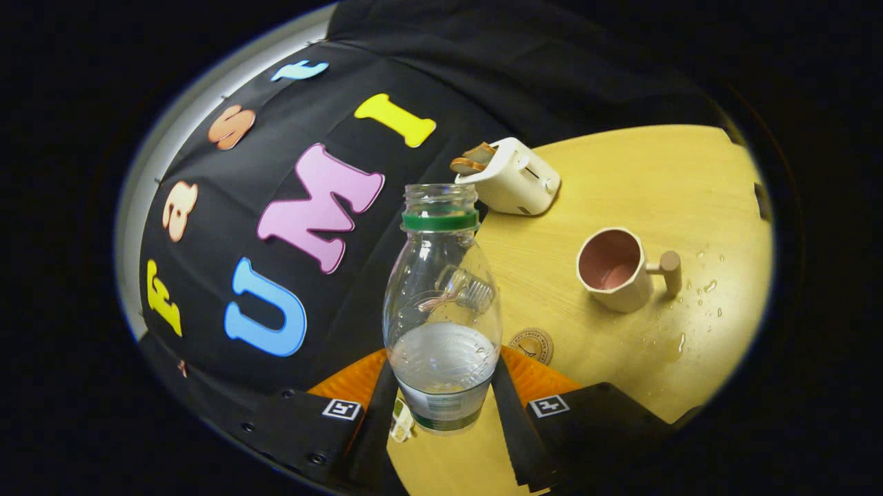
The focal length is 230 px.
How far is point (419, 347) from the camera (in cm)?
9.0
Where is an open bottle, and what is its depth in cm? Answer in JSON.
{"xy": [441, 311], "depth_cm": 8.7}
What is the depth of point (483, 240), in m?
0.639
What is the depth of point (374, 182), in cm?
61.1
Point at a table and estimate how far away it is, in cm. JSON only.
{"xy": [620, 173], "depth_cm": 31.3}
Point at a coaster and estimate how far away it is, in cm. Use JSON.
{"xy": [532, 344], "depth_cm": 30.9}
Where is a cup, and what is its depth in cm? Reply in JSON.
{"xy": [614, 268], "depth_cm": 24.1}
